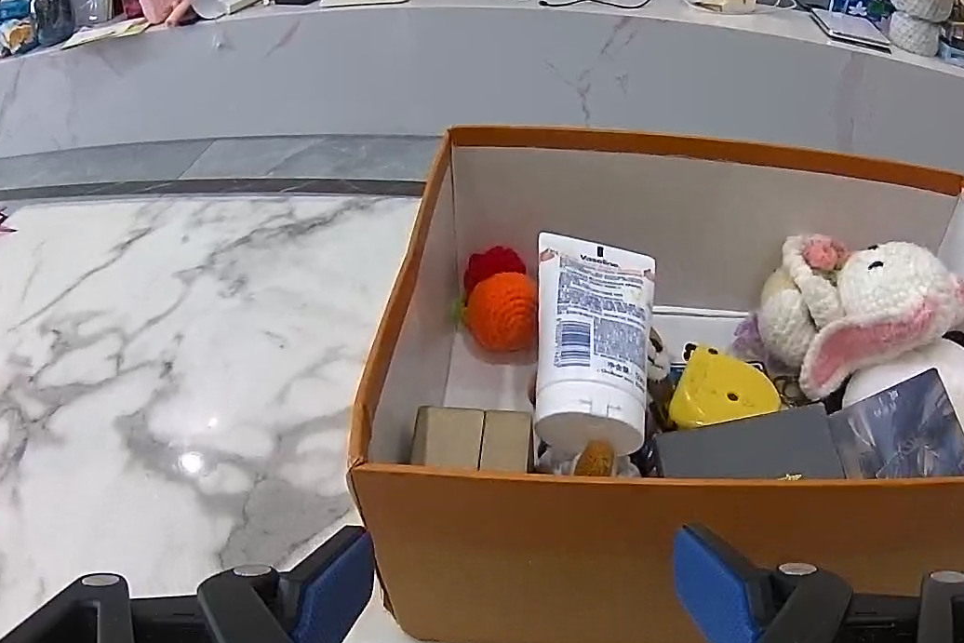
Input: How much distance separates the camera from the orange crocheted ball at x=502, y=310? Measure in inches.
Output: 14.0 in
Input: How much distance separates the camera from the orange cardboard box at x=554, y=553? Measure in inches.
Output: 8.1 in
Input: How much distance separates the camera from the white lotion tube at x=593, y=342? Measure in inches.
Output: 10.8 in
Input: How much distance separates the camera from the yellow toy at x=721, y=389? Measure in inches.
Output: 12.2 in
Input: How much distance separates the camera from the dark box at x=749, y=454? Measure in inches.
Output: 10.3 in
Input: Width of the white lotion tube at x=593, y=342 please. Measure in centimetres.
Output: 4.6 cm
